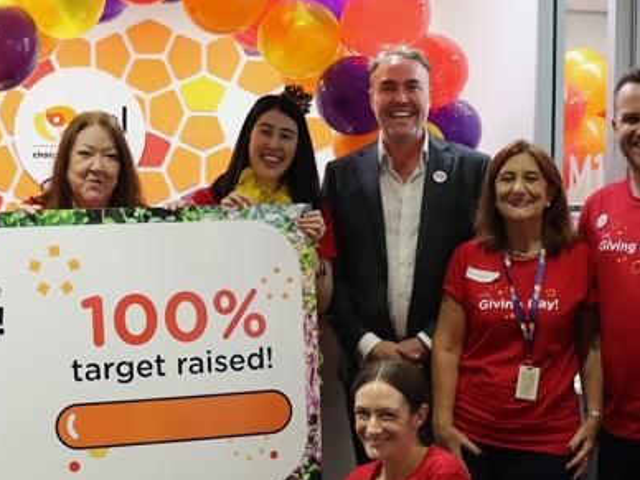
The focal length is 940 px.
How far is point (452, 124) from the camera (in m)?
3.391
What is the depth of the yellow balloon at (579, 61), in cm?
318.0
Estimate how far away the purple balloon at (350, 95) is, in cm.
327.5
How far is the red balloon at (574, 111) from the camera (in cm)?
317.8
